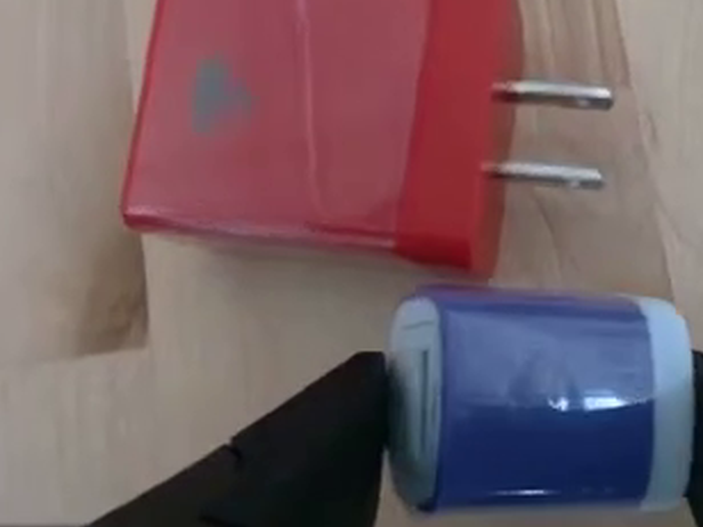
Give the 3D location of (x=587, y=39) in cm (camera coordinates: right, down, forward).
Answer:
(4.0, -3.8, 12.1)

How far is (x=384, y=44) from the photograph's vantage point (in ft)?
0.334

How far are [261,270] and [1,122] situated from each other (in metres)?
0.060

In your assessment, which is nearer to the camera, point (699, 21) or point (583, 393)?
point (583, 393)

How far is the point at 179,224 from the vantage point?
108mm

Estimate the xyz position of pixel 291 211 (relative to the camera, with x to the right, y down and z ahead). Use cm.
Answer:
(-0.8, -0.7, 10.1)

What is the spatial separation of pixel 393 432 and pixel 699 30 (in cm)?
8.2

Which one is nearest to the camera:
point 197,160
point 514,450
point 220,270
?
point 514,450

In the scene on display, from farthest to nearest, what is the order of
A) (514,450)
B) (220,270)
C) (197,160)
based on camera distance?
(220,270)
(197,160)
(514,450)

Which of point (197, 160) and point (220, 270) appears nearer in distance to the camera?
point (197, 160)

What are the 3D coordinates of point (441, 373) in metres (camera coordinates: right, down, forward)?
(0.011, 0.013, 0.087)

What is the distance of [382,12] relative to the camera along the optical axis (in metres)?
0.102

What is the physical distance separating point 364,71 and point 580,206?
0.043 meters

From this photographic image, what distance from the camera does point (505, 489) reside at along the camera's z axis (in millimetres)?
87

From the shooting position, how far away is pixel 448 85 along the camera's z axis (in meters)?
0.099

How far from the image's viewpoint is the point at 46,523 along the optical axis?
143 mm

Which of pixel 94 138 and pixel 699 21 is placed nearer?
pixel 699 21

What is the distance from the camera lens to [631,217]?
116mm

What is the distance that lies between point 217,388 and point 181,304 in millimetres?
16

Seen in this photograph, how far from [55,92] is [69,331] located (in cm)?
4.5

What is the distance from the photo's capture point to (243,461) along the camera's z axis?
7.2 centimetres

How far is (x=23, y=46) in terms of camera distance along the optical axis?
0.495 feet

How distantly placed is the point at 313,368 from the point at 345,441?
47 mm
